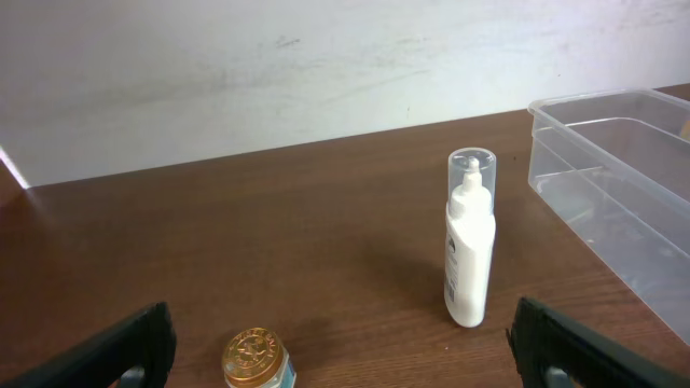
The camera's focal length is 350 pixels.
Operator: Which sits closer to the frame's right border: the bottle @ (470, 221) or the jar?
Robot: the bottle
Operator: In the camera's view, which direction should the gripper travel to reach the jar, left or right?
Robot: left
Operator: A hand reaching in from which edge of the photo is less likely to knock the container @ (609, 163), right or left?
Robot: left
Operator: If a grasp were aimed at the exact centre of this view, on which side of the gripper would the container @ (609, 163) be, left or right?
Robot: right
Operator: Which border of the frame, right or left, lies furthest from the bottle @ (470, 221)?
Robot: left
